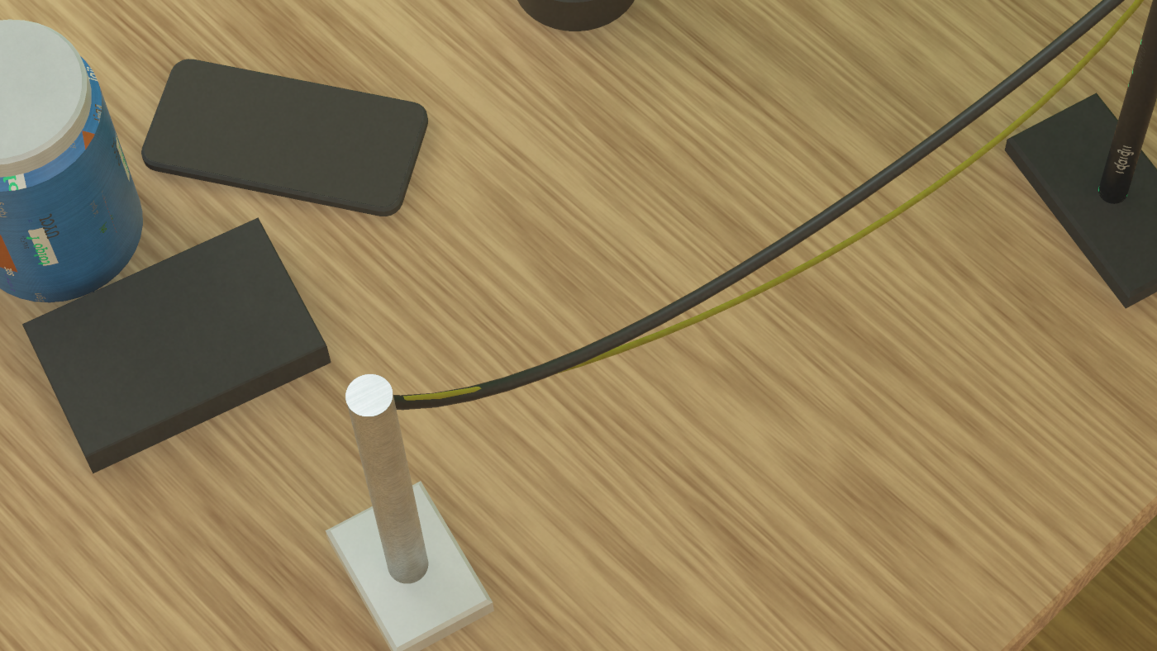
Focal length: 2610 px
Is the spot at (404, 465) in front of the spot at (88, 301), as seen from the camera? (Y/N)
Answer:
Y
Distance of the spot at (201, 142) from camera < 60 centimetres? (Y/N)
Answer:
N
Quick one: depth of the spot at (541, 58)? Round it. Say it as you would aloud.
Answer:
One hundred forty centimetres
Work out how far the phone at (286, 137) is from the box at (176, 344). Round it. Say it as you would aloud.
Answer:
Fourteen centimetres
